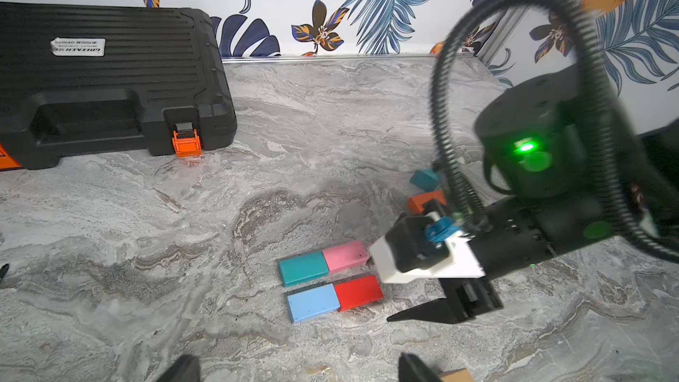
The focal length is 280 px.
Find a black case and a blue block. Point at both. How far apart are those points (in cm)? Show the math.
Black case: at (58, 106), depth ~ 34.9 cm
Blue block: at (312, 302), depth ~ 33.0 cm
Difference in the image plane ~ 39.5 cm
Depth difference = 34.9 - 33.0 = 1.9 cm
Total distance = sqrt(difference in the image plane**2 + depth difference**2) = sqrt(39.5**2 + 1.9**2) = 39.5 cm
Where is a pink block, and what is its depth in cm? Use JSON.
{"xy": [345, 256], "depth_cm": 36.8}
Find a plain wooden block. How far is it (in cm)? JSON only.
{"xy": [462, 380], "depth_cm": 29.4}
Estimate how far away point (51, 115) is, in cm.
35.4
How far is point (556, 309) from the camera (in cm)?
39.5
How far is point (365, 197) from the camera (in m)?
0.44
